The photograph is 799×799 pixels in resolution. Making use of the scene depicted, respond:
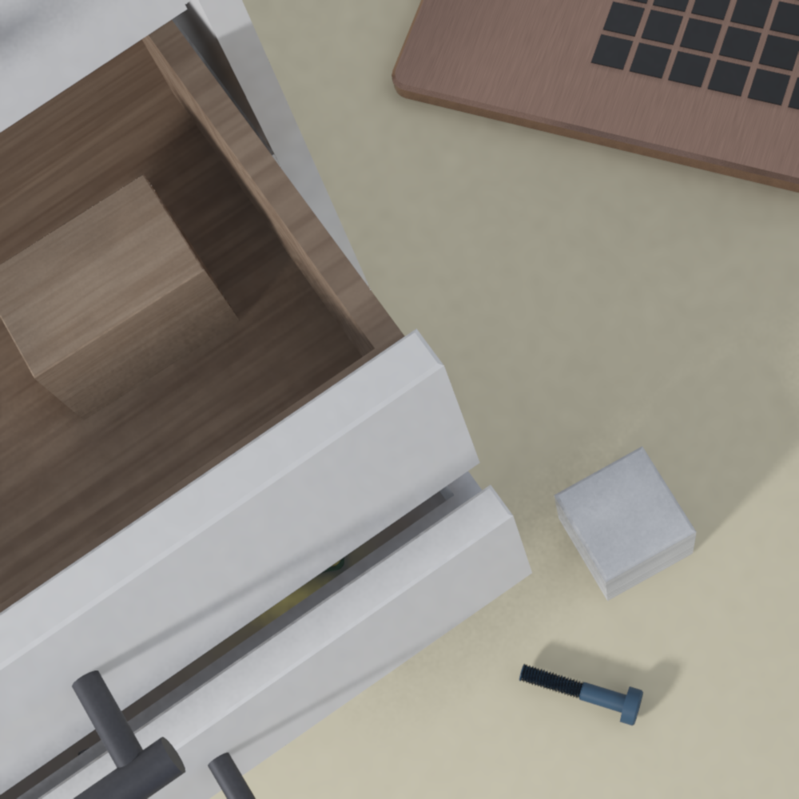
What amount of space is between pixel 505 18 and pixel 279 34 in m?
0.119

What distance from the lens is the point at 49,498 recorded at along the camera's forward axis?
427mm

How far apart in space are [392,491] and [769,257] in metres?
0.318

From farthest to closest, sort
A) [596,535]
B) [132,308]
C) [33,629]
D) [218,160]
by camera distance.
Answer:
[596,535], [218,160], [132,308], [33,629]

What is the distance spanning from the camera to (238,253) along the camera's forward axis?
445 mm

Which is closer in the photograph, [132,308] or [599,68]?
[132,308]

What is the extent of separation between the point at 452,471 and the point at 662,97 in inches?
12.77

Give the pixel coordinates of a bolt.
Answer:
(587,692)

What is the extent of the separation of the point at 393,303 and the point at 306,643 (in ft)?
0.895

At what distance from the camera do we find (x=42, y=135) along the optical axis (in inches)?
17.64

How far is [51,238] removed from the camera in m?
0.412

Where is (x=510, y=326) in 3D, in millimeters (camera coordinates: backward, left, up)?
(-648, -51, 34)

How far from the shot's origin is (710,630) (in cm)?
58.8

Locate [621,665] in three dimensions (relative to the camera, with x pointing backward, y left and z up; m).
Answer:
(-0.590, -0.094, -0.112)

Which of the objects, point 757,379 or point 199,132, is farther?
point 757,379

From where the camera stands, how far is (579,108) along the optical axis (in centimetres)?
66.5

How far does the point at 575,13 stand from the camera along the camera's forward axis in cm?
68.3

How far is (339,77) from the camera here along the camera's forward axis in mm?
706
